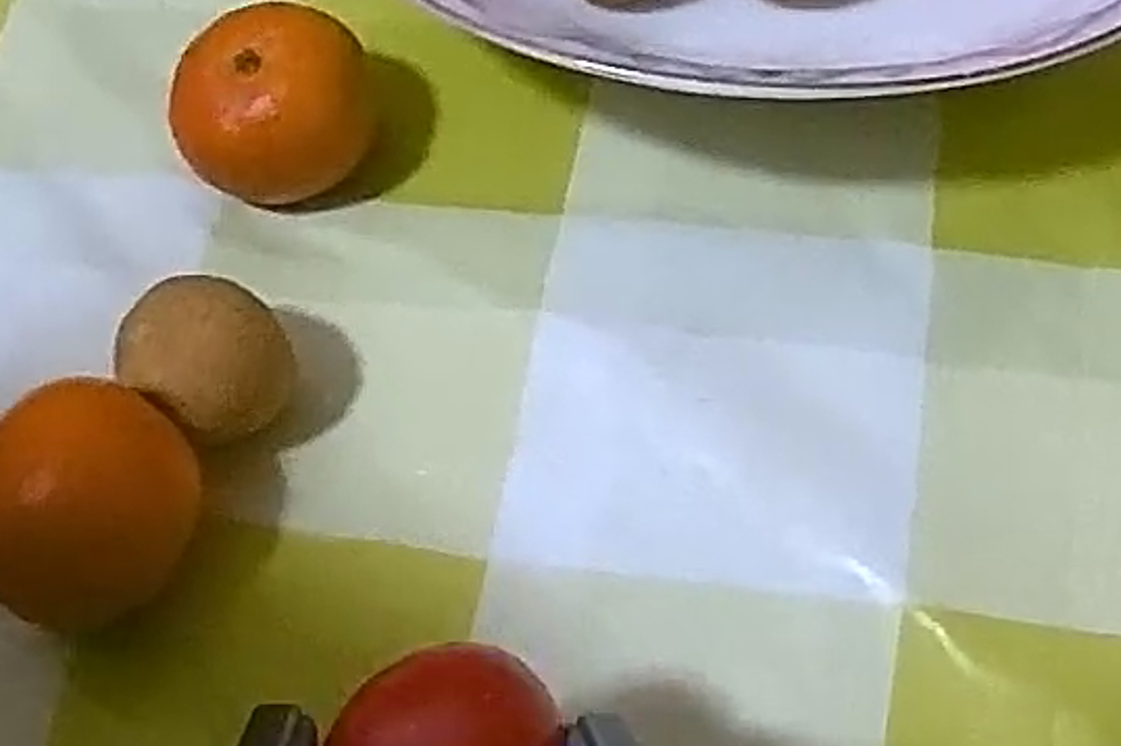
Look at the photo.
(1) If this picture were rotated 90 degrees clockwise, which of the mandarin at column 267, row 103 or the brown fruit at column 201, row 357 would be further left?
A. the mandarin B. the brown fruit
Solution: B
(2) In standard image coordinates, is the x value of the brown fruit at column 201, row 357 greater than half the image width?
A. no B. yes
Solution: A
